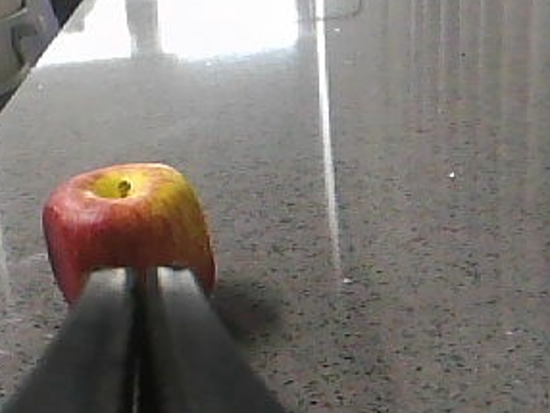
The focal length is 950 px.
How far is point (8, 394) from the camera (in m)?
0.368
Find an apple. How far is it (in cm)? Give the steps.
Location: (124, 214)
Endpoints: (46, 239), (205, 223)
Apparent size = √((205 - 46)² + (239 - 223)²) = 160 px
Physical size ≈ 6.5 cm
Distance from the camera = focal length × physical size / apparent size = 950 × 6.5 / 160 = 38.6 cm
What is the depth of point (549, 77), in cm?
67.8
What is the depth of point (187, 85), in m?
0.781
